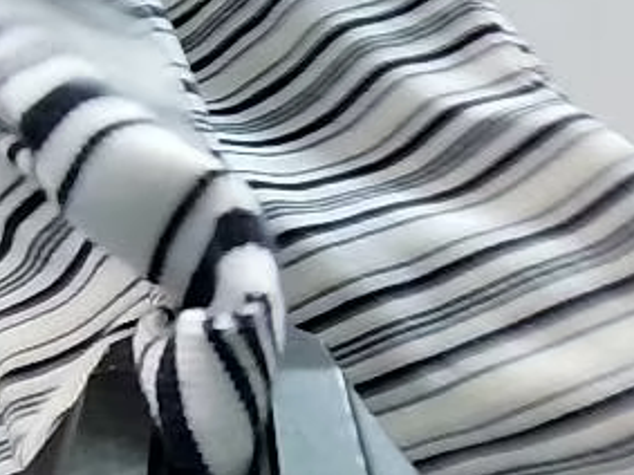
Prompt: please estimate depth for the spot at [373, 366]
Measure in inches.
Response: 4.6 in

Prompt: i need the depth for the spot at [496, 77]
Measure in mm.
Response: 163 mm

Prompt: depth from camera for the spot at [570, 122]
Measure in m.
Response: 0.152 m

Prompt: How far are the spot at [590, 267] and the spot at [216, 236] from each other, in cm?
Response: 8.2 cm

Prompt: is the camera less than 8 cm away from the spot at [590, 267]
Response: no

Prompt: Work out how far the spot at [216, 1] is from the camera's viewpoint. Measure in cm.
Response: 18.3 cm

